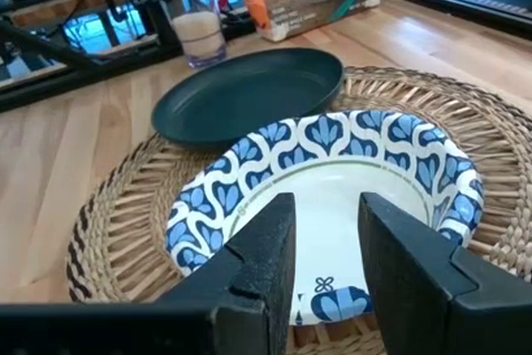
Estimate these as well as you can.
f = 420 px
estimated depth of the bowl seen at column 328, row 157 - 0.316 m.
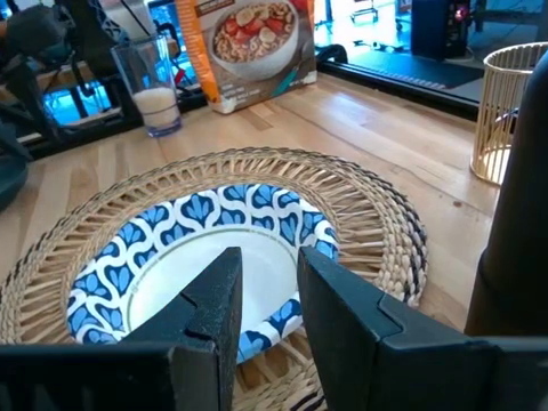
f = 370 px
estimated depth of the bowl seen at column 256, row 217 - 0.319 m.
